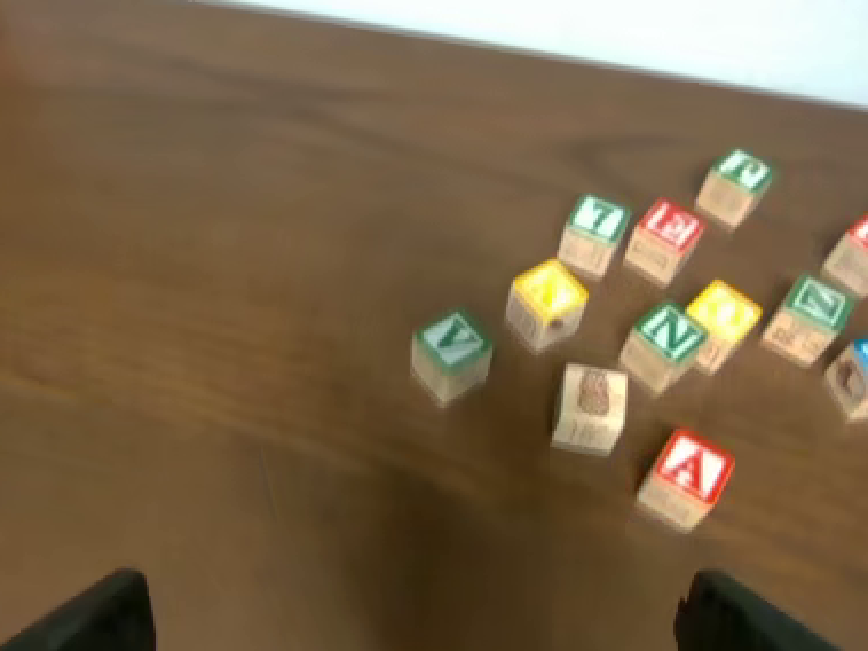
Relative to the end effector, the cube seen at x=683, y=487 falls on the right.
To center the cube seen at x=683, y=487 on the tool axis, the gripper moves 123 mm to the right and 129 mm down.
